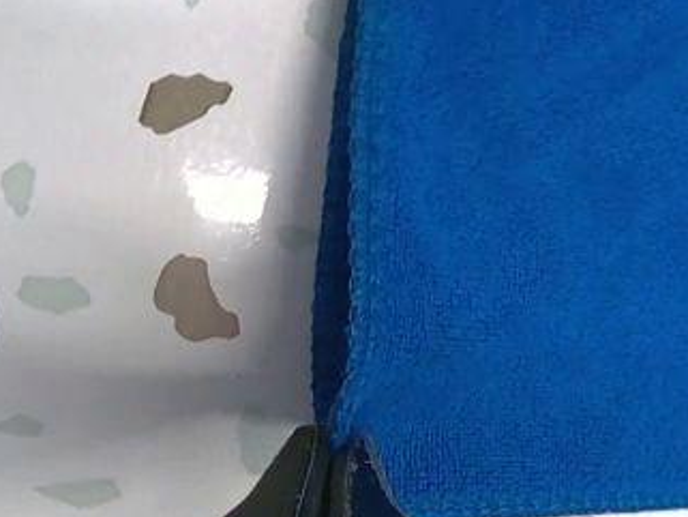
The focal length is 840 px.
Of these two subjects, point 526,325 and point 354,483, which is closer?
point 354,483

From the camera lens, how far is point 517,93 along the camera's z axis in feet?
0.51

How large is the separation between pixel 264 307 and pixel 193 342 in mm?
14

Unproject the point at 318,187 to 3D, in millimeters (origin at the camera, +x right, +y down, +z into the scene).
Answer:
(-5, -13, 153)

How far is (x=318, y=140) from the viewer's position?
150 mm

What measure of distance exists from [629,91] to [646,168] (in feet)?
0.06

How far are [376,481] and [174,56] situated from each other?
0.07 meters

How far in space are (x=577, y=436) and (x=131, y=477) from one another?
95 mm

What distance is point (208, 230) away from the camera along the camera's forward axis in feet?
0.49

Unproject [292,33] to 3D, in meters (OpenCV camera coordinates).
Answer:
(-0.008, -0.037, 0.142)

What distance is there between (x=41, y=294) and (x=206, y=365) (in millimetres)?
33

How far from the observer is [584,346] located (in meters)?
0.18

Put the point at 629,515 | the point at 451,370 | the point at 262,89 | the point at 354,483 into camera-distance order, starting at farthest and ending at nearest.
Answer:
the point at 629,515
the point at 451,370
the point at 262,89
the point at 354,483

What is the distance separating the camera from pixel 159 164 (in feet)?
0.47

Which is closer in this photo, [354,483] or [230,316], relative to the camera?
[354,483]

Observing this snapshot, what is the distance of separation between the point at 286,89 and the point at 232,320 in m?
0.04

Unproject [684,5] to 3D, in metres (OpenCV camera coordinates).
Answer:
(0.066, -0.049, 0.160)

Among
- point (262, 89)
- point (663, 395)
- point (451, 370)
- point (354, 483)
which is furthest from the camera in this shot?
point (663, 395)

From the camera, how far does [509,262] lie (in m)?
0.16

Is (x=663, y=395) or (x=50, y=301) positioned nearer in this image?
(x=50, y=301)

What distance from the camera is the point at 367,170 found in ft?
0.48

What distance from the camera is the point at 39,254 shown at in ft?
0.46

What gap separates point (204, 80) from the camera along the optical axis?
0.458ft
